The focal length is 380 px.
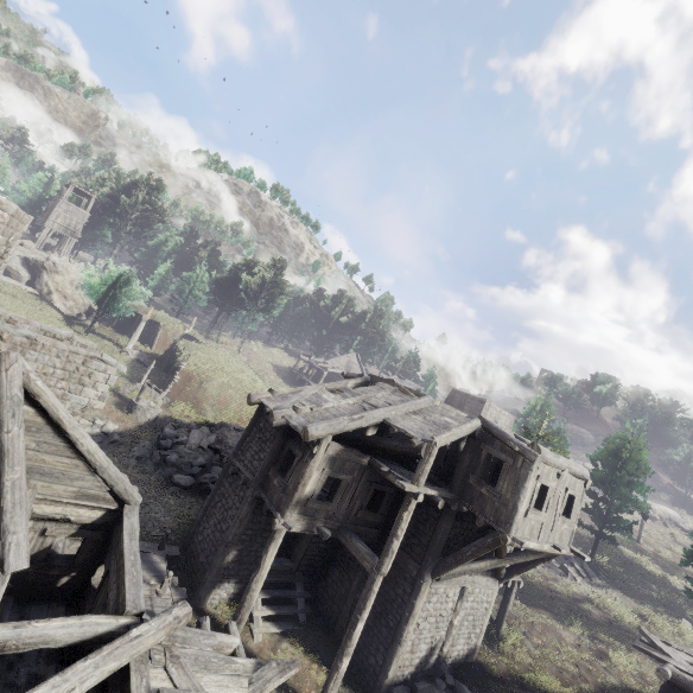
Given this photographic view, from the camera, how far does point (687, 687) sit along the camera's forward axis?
35.5 feet

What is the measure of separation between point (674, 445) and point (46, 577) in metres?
102

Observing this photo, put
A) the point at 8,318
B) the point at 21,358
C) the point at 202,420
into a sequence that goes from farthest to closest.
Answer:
1. the point at 202,420
2. the point at 8,318
3. the point at 21,358

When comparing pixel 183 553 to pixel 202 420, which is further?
pixel 202 420

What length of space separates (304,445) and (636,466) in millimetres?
27058

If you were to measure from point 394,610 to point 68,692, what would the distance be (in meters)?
10.8

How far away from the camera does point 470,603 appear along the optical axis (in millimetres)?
15367

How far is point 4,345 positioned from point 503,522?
2030 centimetres

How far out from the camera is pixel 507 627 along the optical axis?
18454 mm

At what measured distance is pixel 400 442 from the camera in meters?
13.8

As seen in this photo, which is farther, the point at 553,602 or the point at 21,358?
the point at 553,602

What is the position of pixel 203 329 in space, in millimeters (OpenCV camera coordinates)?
(-25810, -3149, 69394)

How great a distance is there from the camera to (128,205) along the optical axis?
171 feet

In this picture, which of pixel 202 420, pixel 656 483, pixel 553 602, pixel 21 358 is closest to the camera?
pixel 21 358

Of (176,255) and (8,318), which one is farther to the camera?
(176,255)

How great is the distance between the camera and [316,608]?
54.1ft

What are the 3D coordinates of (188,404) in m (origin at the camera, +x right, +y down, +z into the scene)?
(-11.51, 4.17, 28.14)

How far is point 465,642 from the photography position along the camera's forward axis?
51.2 feet

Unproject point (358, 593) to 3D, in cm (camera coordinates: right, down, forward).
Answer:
(51, 974, 1528)

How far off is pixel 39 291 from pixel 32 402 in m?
38.8

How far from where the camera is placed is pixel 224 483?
54.3ft

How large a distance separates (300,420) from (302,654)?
8.30 meters

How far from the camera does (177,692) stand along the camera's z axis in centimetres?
684
